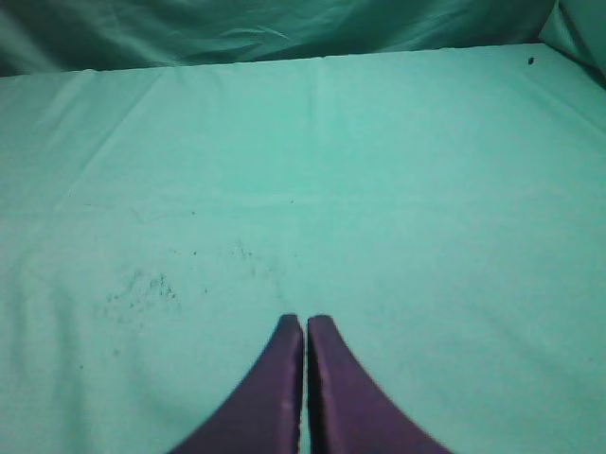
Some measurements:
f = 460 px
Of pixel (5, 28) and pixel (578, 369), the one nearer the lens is pixel (578, 369).
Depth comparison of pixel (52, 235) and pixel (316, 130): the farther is pixel (316, 130).
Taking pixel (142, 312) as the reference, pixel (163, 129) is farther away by 21.9 cm.
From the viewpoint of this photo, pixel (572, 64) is 56.3 cm away.
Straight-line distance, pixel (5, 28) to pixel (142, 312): 63.5 cm.
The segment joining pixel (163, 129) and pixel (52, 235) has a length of 18.7 cm.
